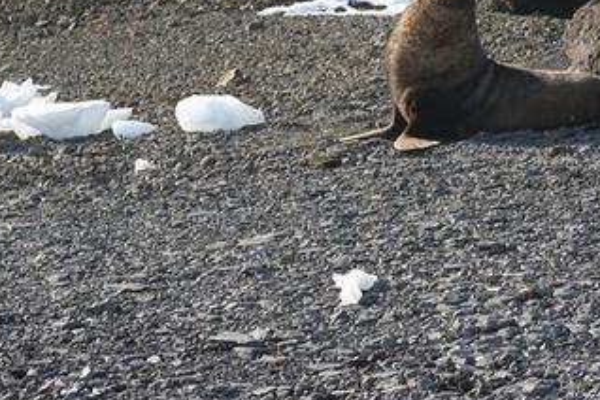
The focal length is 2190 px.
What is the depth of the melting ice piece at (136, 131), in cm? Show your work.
Edges: (110, 130), (156, 128)
Real size ≈ 30.7 cm
Size in pixels = sqrt((156 - 110)^2 + (130 - 128)^2) = 46 px
Distance = focal length * real size / size in pixels = 2190 * 30.7 / 46 = 1461.6 cm
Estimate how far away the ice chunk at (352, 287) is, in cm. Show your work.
Edges: (335, 288), (377, 276)
Real size ≈ 18.1 cm
Size in pixels = sqrt((377 - 335)^2 + (288 - 276)^2) = 44 px
Distance = focal length * real size / size in pixels = 2190 * 18.1 / 44 = 900.9 cm
